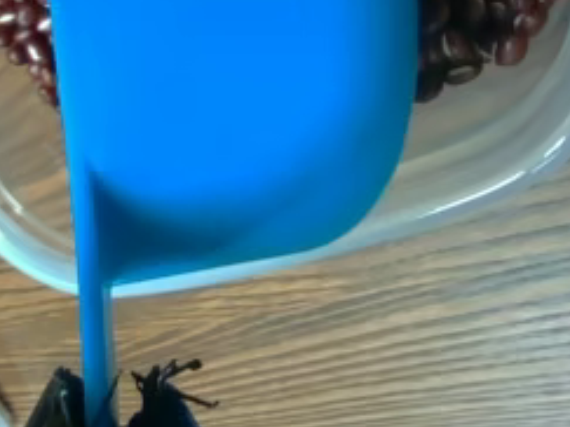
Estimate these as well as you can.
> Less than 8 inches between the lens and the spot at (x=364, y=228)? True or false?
True.
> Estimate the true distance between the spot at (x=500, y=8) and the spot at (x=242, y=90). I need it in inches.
2.6 inches.
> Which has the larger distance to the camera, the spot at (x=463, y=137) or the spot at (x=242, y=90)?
The spot at (x=463, y=137).
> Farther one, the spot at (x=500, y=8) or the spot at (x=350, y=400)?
The spot at (x=350, y=400).
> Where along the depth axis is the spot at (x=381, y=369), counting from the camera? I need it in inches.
10.1 inches.
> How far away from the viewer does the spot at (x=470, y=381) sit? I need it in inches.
9.6 inches.
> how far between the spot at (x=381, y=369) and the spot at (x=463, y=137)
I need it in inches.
5.3 inches.
